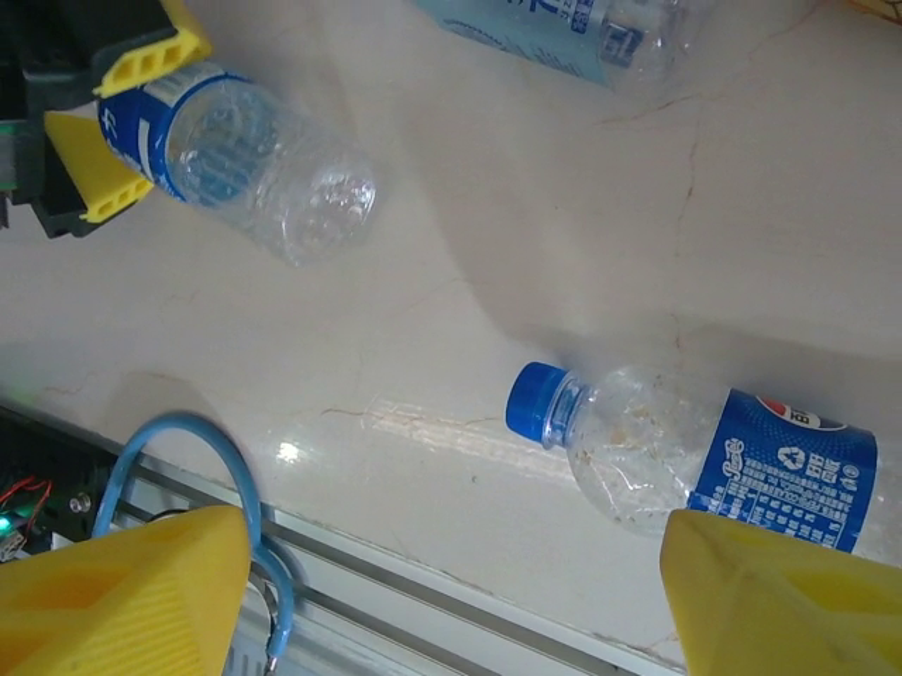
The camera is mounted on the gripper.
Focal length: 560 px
Lining my fingers up with the blue-capped bottle at x=677, y=451 takes a sideways move of 69mm right.
In the gripper's forward direction, the gap from the tips to the blue-capped bottle at x=677, y=451 measures 69mm.
